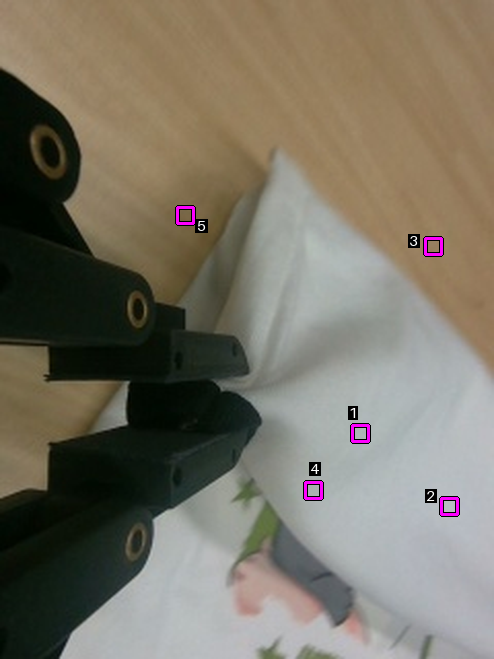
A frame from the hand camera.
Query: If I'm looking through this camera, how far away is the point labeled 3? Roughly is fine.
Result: 252 millimetres
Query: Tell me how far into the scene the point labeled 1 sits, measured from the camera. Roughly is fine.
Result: 140 millimetres
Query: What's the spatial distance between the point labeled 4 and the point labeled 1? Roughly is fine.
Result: 24 millimetres
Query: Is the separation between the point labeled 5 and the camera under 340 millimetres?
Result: yes
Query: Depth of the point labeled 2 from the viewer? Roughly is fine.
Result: 190 millimetres
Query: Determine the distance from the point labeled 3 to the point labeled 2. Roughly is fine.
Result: 139 millimetres
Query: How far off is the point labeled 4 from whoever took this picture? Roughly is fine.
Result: 134 millimetres
